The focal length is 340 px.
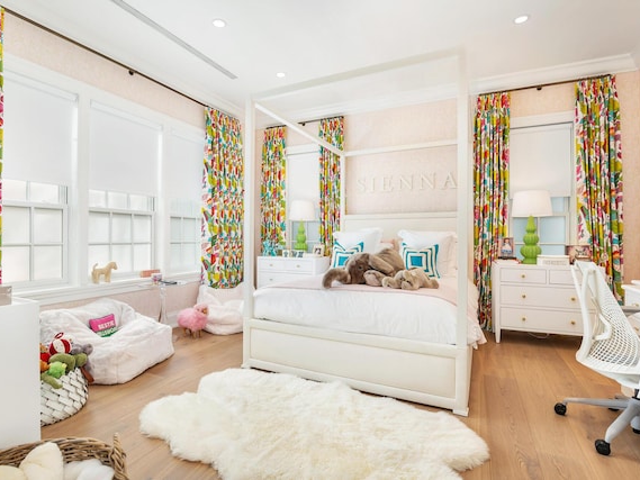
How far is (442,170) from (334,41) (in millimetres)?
1853

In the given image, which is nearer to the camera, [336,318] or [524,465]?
[524,465]

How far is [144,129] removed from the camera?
3.52 meters

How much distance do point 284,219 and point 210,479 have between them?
3.54 metres

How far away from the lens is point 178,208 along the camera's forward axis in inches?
156

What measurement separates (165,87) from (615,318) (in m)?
4.16

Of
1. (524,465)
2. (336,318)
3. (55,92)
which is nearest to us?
(524,465)

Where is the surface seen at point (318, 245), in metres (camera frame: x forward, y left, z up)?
(4.34, 0.02, -0.07)

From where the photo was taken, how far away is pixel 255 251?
487 cm

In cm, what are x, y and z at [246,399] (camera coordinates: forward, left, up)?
(201, 43, -94)

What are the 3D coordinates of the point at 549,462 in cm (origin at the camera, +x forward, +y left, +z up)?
(156, -103, -100)

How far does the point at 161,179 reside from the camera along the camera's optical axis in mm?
3697

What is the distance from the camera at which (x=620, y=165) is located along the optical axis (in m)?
3.31

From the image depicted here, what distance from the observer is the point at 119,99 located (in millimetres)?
3167

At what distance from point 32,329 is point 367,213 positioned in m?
3.60

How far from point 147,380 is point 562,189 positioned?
13.7 ft

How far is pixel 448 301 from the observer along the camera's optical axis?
2057mm

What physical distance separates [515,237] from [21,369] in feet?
13.5

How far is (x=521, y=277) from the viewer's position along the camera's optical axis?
10.6 feet

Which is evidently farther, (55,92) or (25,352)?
(55,92)

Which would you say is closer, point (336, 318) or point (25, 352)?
point (25, 352)

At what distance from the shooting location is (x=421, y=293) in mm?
2142

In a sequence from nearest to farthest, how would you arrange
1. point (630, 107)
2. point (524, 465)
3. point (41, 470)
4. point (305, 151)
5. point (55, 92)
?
point (41, 470)
point (524, 465)
point (55, 92)
point (630, 107)
point (305, 151)
